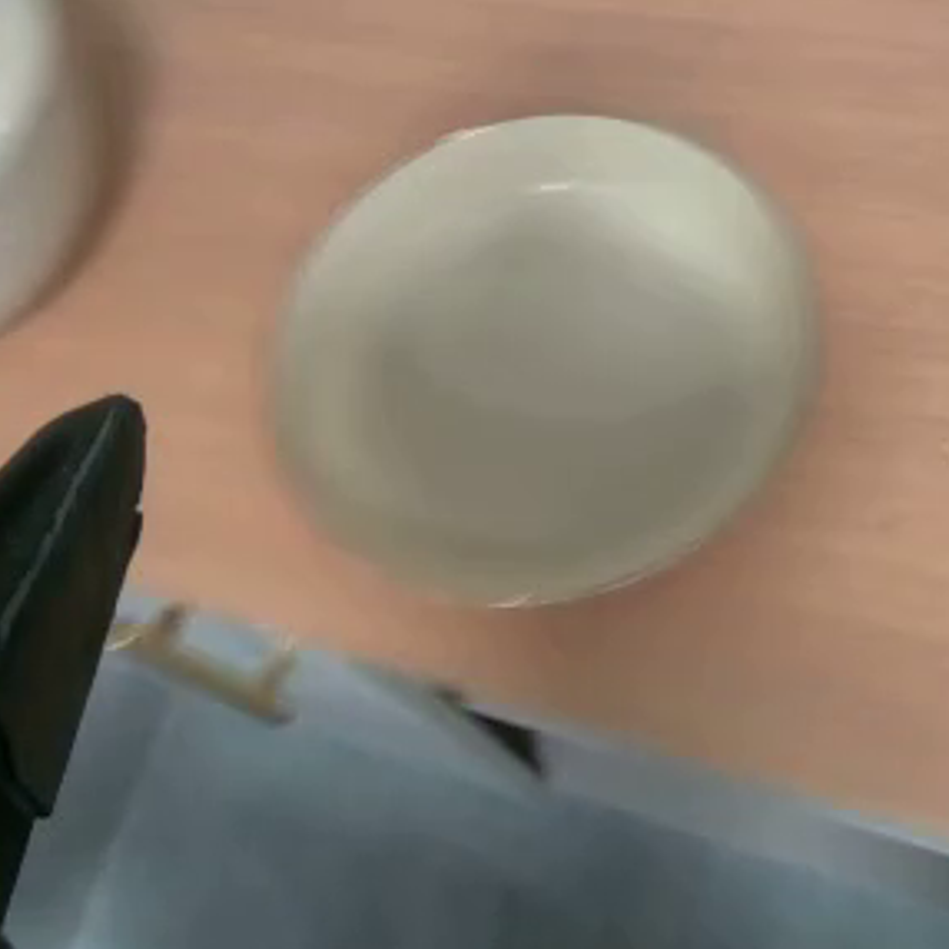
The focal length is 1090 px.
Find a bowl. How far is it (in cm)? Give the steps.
Location: (549, 353)
Opposite edges: (277, 360), (814, 360)
Apparent size = 814 - 277 = 537 px
Physical size ≈ 14.8 cm
Depth = focal length * physical size / apparent size = 1090 * 14.8 / 537 = 30.0 cm
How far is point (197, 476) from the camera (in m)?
0.34
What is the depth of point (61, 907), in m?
1.01
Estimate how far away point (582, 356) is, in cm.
31.0
